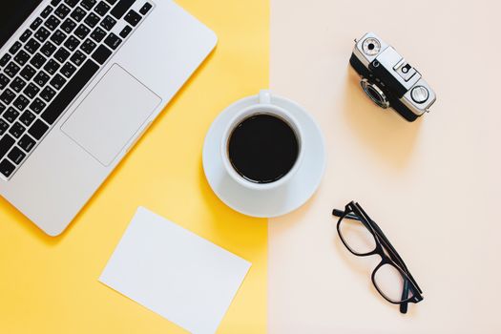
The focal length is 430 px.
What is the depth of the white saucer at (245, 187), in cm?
69.3
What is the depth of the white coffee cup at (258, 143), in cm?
63.5
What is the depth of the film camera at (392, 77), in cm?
65.0
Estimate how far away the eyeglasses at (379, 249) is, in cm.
71.3
